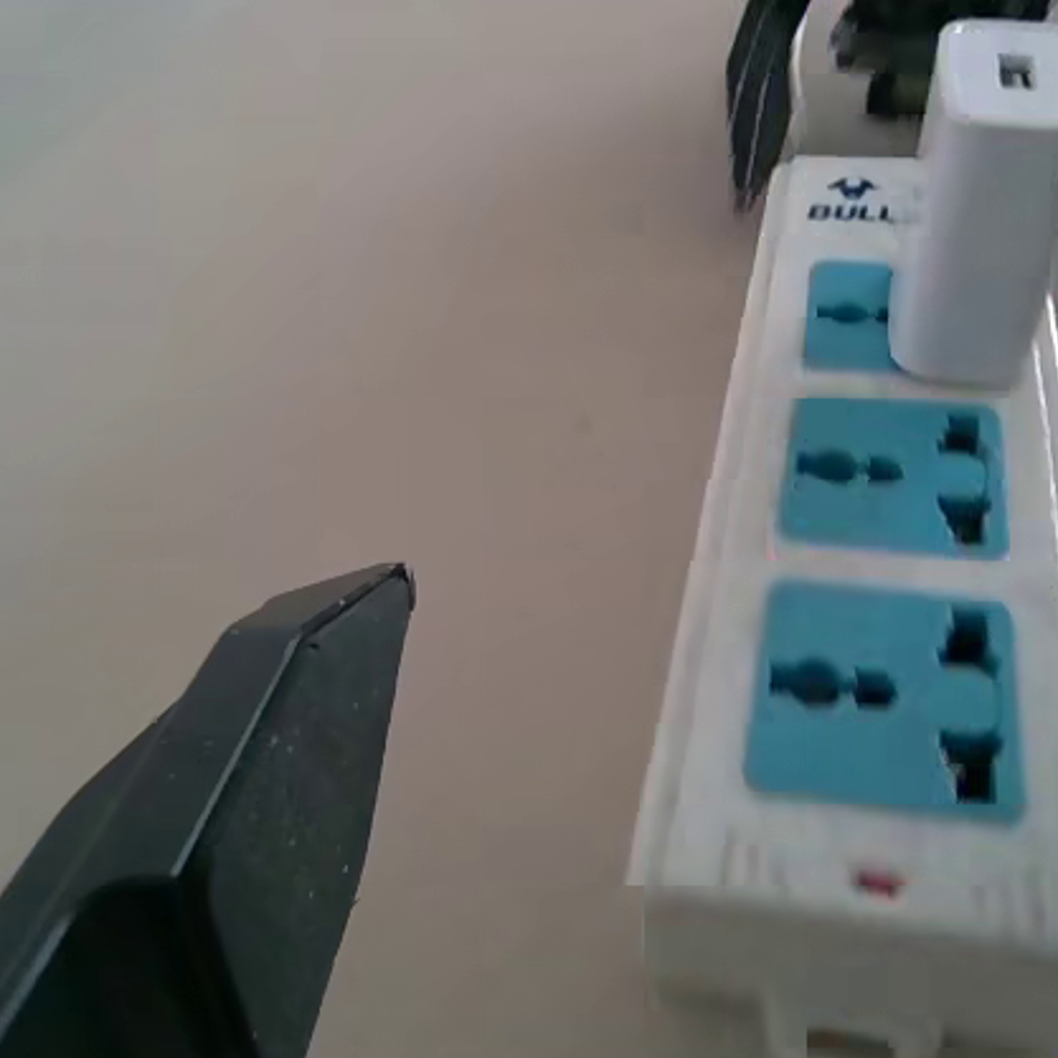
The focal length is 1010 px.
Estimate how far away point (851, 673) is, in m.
0.126
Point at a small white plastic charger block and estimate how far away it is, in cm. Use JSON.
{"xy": [1013, 102], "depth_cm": 13.9}
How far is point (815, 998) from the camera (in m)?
0.121
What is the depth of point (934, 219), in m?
0.150
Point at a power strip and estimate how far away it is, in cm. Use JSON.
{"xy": [884, 843], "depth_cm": 11.0}
